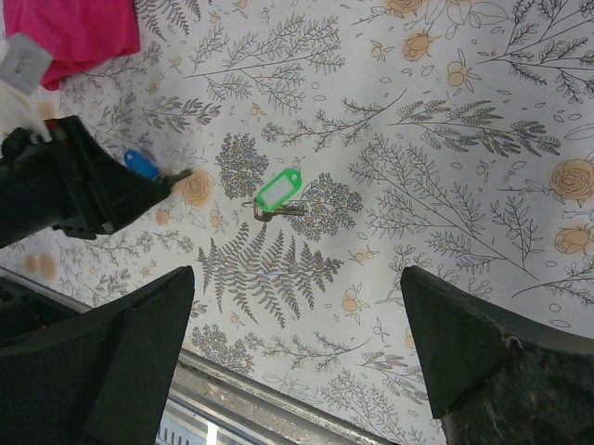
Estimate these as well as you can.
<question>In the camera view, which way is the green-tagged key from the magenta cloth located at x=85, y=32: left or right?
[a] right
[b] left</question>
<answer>[a] right</answer>
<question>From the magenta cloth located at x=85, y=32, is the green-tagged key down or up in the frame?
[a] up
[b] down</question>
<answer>[b] down</answer>
